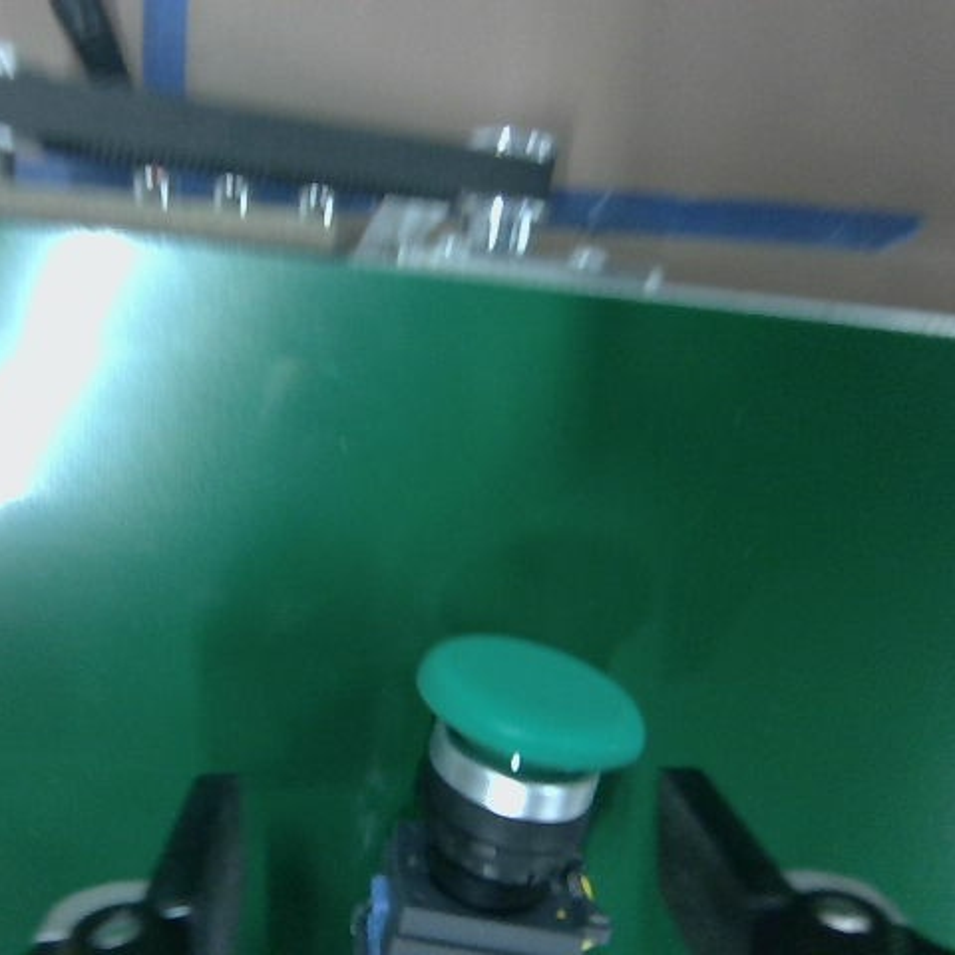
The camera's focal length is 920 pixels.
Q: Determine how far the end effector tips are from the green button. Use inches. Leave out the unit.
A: 1.1
